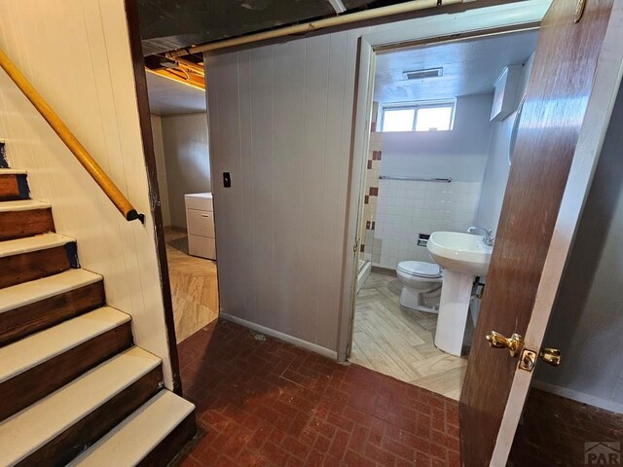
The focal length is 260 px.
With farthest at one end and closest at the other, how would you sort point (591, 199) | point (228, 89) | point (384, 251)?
point (384, 251)
point (228, 89)
point (591, 199)

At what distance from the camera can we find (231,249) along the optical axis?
211cm

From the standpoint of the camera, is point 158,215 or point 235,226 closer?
point 158,215

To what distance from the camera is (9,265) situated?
1.20 meters

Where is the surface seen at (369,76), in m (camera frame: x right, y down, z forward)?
(0.31, -0.85, 1.39)

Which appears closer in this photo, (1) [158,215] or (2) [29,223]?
(1) [158,215]

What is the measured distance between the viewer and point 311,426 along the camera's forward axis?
54.8 inches

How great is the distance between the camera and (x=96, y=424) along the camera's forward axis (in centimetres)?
107

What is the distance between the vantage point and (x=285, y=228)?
1.83 meters

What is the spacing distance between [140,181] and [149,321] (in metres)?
0.68

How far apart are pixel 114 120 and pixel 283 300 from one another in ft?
4.85

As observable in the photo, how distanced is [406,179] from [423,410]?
2.34m

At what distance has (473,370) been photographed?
129 cm

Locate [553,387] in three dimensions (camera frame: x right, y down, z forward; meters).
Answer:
(1.53, 0.98, 1.62)

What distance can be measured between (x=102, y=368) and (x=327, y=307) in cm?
126

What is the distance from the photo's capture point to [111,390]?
110 cm

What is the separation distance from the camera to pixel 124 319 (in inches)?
51.0

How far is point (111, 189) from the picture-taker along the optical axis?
1031 mm

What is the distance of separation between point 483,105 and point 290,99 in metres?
2.21

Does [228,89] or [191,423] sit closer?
[191,423]

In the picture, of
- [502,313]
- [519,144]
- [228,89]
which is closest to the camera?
[502,313]

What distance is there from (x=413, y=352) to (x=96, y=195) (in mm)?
2240

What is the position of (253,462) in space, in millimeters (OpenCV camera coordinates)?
(-274, 1086, 1217)
